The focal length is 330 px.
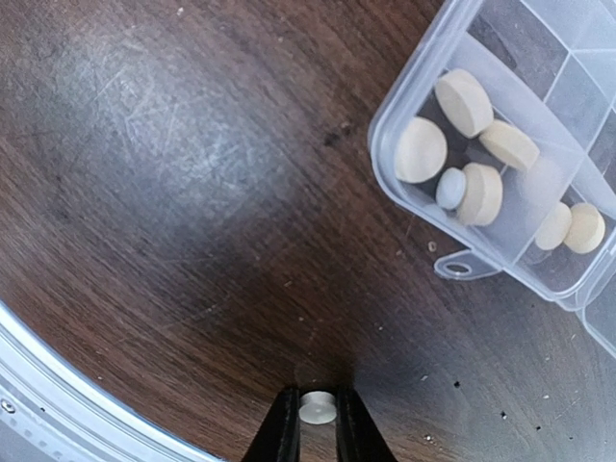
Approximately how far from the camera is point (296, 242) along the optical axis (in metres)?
0.069

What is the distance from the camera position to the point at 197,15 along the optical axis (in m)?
0.050

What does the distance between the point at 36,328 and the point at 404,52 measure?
5.39 inches

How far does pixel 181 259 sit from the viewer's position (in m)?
0.071

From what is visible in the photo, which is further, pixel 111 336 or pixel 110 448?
pixel 110 448

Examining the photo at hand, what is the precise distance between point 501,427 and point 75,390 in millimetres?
180

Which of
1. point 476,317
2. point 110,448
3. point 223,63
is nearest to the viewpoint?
point 223,63

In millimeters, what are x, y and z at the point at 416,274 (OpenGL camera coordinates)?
(24, -11, -73)

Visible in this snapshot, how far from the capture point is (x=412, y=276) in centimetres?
7.4

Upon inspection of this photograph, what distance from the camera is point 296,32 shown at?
0.052 m

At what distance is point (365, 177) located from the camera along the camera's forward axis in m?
0.064

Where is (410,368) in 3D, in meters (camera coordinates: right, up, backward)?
(0.029, -0.041, -0.087)

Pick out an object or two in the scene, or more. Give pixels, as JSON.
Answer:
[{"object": "clear organizer box", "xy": [452, 262]}]

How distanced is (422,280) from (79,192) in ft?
0.278

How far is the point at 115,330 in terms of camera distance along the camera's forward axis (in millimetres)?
81

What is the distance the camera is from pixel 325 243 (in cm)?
7.0

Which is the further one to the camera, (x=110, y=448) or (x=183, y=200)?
(x=110, y=448)

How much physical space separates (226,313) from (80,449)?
0.145m
